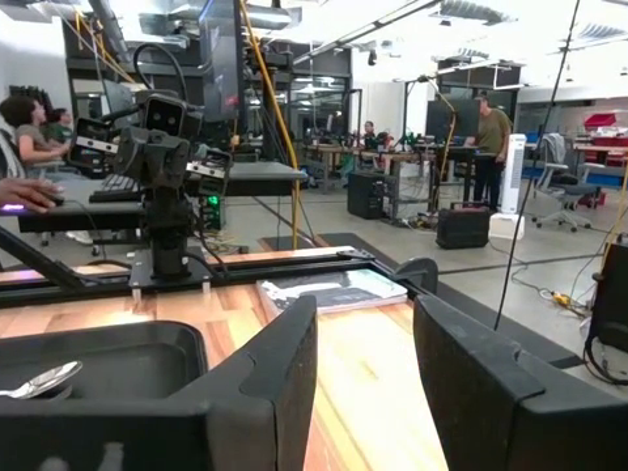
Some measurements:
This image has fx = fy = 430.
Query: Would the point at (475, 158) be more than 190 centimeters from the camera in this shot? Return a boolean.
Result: True
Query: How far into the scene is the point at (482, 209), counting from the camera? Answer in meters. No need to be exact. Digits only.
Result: 3.93
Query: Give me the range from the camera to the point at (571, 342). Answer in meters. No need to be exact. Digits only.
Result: 2.20
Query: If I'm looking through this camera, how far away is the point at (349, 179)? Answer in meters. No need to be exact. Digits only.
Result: 5.14
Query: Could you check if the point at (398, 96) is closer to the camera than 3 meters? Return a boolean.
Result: False
